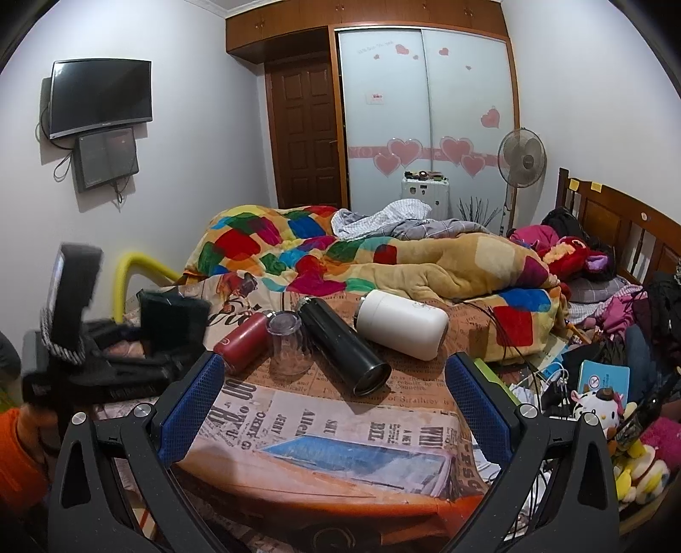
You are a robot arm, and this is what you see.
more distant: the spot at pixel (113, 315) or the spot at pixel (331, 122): the spot at pixel (331, 122)
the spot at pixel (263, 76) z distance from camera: 7.4ft
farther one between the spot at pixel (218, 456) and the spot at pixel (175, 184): the spot at pixel (175, 184)
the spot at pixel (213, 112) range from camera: 5.8ft
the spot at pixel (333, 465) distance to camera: 0.9ft
